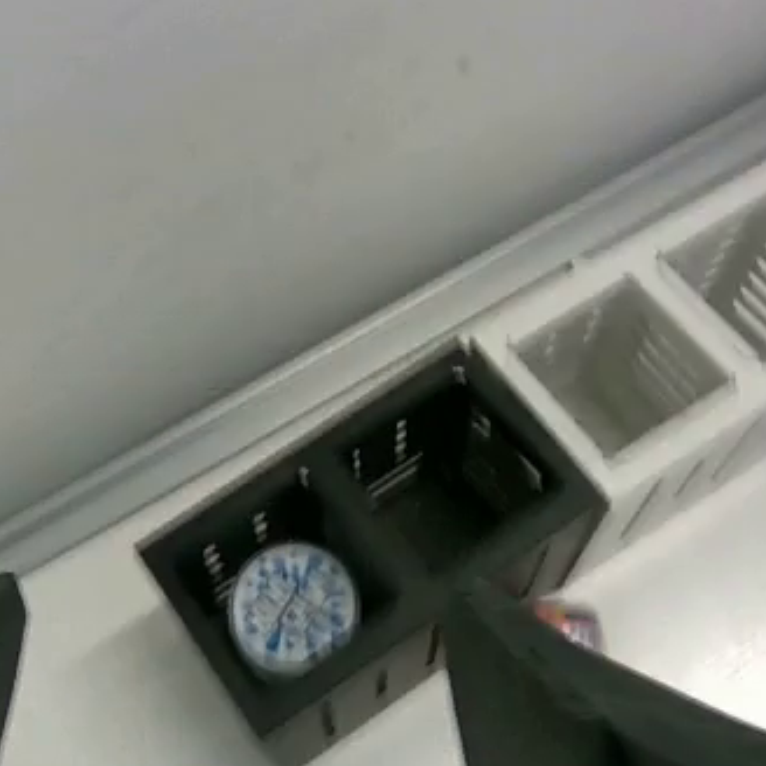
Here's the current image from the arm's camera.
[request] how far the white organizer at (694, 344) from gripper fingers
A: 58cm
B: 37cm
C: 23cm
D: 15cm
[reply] B: 37cm
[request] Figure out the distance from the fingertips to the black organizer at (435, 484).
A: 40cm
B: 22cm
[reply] A: 40cm
